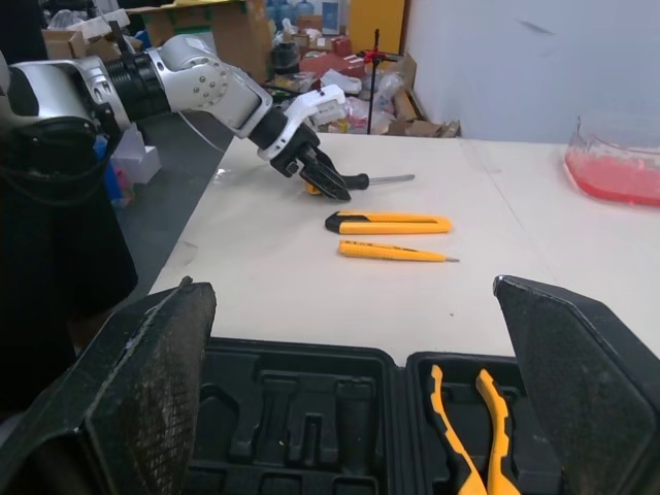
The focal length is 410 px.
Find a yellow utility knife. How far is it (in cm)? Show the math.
Pixel: (342, 222)
Edge pixels: (325, 222), (451, 222)
Apparent span = 451 - 325 = 126 px
True span: about 14.1 cm
Distance = focal length * true span / apparent span = 410 * 14.1 / 126 = 45.9 cm
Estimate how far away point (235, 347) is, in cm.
29.1
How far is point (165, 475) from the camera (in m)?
0.067
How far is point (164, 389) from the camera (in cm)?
6.7
